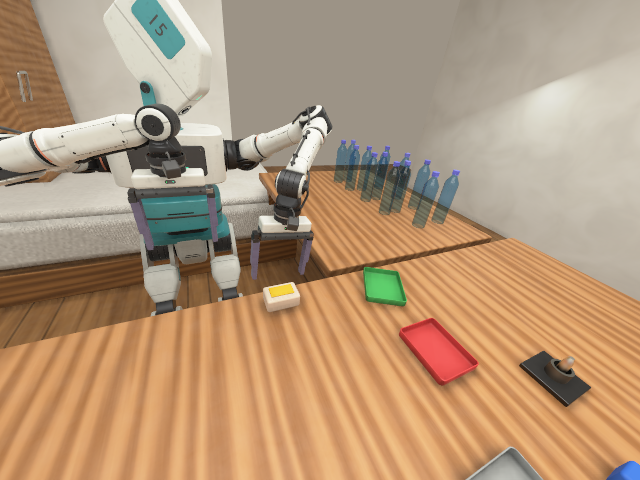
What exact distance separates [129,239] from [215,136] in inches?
49.04

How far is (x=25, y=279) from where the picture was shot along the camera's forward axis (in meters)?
1.46

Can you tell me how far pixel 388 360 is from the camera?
25.26 inches

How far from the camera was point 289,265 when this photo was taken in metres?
2.11

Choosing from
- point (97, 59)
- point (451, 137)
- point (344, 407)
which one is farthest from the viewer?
point (451, 137)

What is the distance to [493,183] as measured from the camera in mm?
3025

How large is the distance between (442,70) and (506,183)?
71.17 inches

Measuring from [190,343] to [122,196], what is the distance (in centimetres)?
148.5

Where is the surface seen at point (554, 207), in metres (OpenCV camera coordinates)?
(2.360, -0.327, 2.527)

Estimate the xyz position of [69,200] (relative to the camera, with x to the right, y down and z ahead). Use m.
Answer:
(-1.506, -0.238, 1.510)

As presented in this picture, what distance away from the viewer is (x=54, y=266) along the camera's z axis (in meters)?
1.51

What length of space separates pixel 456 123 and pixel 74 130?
391.8 centimetres

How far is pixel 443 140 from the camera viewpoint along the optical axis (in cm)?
355.6

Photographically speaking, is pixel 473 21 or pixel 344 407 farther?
pixel 473 21

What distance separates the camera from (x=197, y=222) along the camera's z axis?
90.6 centimetres

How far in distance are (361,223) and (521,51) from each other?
2.95m

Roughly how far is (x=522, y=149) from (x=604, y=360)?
9.067ft

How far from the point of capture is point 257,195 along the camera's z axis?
1.87 m

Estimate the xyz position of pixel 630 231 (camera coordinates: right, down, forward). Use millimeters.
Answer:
(2588, -71, 2093)

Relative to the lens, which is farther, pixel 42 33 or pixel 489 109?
pixel 489 109

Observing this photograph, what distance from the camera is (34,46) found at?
1.75m

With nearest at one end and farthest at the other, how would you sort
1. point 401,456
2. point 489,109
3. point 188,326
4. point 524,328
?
point 401,456 < point 188,326 < point 524,328 < point 489,109

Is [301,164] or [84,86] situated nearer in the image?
[301,164]
